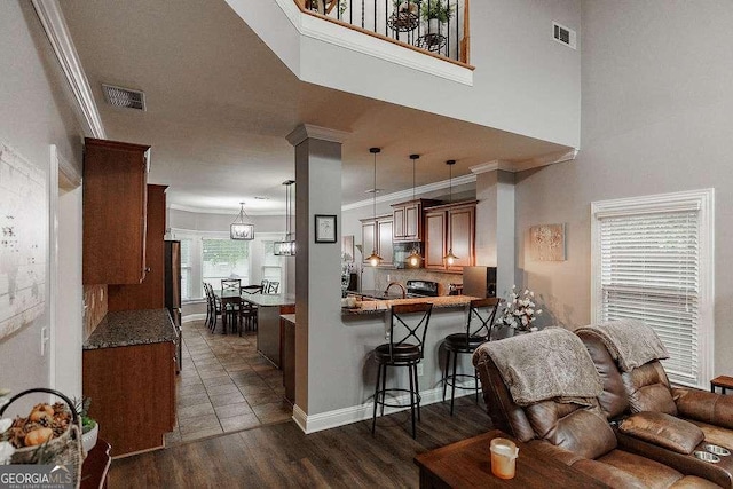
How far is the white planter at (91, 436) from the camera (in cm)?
150.7
